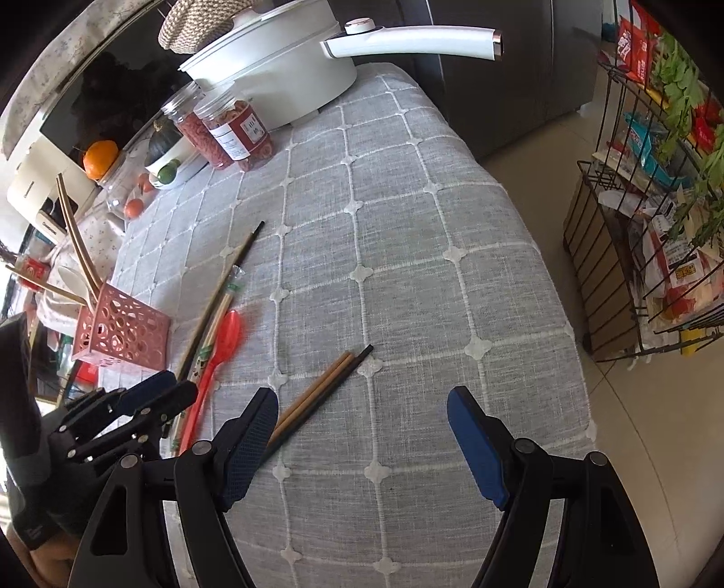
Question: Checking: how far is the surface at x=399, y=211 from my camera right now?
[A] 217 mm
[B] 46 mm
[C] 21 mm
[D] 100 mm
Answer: [A] 217 mm

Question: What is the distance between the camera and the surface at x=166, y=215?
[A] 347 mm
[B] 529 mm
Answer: [A] 347 mm

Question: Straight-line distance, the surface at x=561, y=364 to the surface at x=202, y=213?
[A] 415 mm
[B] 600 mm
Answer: [A] 415 mm

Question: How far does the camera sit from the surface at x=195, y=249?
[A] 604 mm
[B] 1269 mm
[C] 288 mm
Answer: [C] 288 mm

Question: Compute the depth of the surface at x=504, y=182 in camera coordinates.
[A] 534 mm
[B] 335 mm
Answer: [A] 534 mm

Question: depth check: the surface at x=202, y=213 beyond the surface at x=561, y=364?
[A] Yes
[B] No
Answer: [A] Yes

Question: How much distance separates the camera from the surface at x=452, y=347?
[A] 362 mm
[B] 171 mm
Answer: [B] 171 mm

